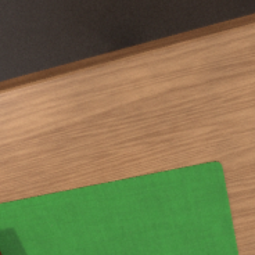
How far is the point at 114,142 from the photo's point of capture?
0.459 metres

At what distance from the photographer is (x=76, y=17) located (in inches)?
50.54

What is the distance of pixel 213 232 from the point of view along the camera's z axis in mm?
506

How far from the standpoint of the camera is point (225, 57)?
1.353 ft

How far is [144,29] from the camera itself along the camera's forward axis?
128.7 centimetres

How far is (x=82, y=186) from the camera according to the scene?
485mm
